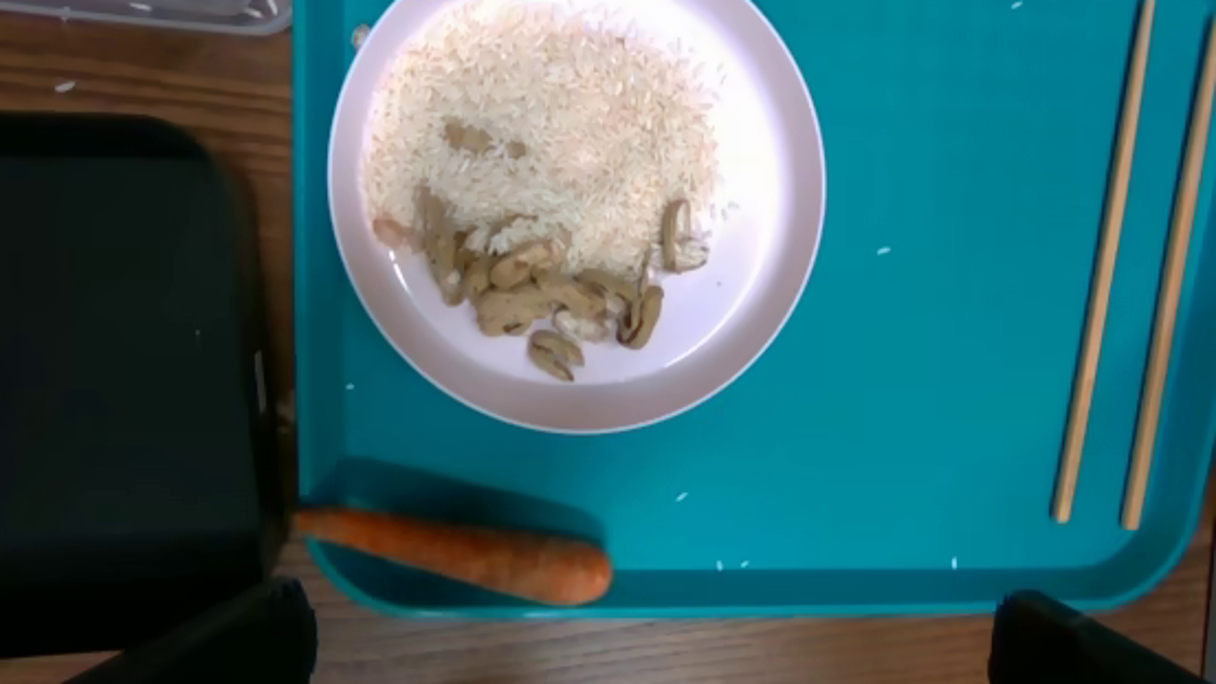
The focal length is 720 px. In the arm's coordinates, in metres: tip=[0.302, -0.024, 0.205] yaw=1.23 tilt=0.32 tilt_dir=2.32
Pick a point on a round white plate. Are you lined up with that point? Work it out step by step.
Round white plate: pixel (728, 304)
Spot straight below the gripper: (578, 365)
Error right in the image ~ 0.062 m
Error up in the image ~ 0.024 m
Image right, in the arm's axes = (cos(yaw), sin(yaw)) = (cos(1.23), sin(1.23)) = (0.334, 0.942)
Image up, in the arm's axes = (-sin(yaw), cos(yaw)) = (-0.942, 0.334)
Move = error right * image right + error up * image up = 0.062 * (0.334, 0.942) + 0.024 * (-0.942, 0.334) = (-0.002, 0.066) m
Target = tip + move = (0.302, -0.024) + (-0.002, 0.066) = (0.300, 0.042) m
Distance to move = sqrt((-0.002)**2 + 0.066**2) = 0.066 m
Lined up (within 0.02 m)? 0.066 >= 0.02, so no
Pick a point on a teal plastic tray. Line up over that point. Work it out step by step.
Teal plastic tray: pixel (841, 493)
Spot straight below the gripper: (578, 365)
Error right in the image ~ 0.120 m
Error up in the image ~ -0.063 m
Image right, in the arm's axes = (cos(yaw), sin(yaw)) = (cos(1.23), sin(1.23)) = (0.334, 0.942)
Image up, in the arm's axes = (-sin(yaw), cos(yaw)) = (-0.942, 0.334)
Move = error right * image right + error up * image up = 0.120 * (0.334, 0.942) + (-0.063) * (-0.942, 0.334) = (0.099, 0.092) m
Target = tip + move = (0.302, -0.024) + (0.099, 0.092) = (0.401, 0.068) m
Distance to move = sqrt(0.099**2 + 0.092**2) = 0.135 m
Already lined up (within 0.02 m)? 0.135 >= 0.02, so no
